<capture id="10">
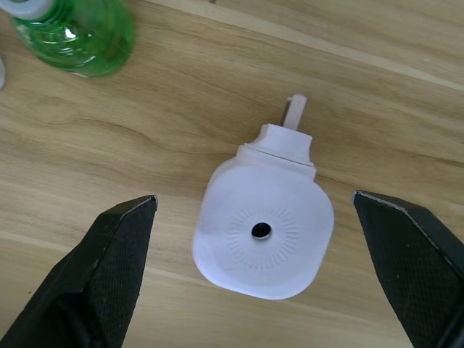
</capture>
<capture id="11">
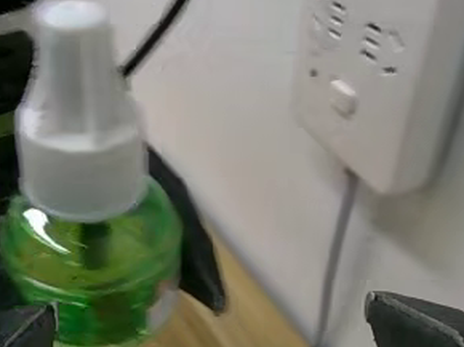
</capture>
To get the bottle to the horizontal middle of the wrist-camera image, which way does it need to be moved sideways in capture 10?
right
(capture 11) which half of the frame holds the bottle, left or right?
left
